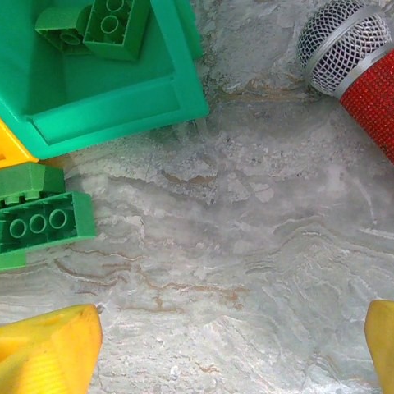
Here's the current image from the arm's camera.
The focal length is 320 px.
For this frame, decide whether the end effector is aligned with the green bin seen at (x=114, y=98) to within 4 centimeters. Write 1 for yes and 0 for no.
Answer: 0
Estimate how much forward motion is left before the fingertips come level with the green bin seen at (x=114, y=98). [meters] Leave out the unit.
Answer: 0.124
